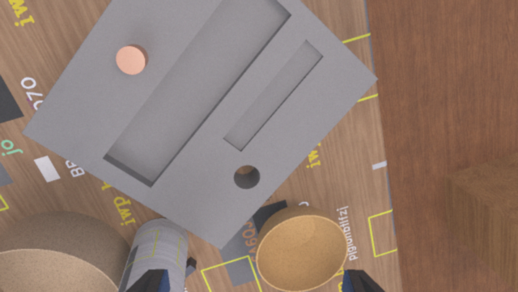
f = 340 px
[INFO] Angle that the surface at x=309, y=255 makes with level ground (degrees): 51
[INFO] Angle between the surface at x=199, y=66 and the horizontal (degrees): 0
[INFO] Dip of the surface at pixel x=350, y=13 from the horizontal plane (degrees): 0
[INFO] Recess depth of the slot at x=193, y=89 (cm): 1.1
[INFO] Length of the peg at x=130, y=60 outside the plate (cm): 1.6
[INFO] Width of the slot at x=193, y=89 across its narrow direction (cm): 4.7
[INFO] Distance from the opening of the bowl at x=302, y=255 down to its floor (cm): 4.2
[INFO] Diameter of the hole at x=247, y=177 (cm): 2.4
